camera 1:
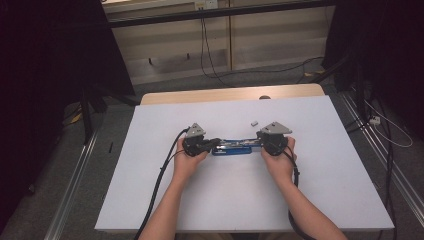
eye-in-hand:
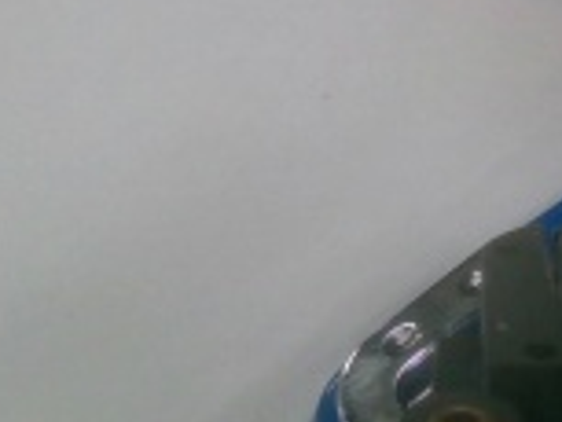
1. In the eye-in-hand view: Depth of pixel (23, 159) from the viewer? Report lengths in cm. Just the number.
18.3
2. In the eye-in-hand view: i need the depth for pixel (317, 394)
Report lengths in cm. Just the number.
13.7
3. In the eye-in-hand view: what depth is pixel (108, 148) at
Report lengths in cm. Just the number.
18.4
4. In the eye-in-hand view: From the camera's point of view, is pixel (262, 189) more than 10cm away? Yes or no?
yes
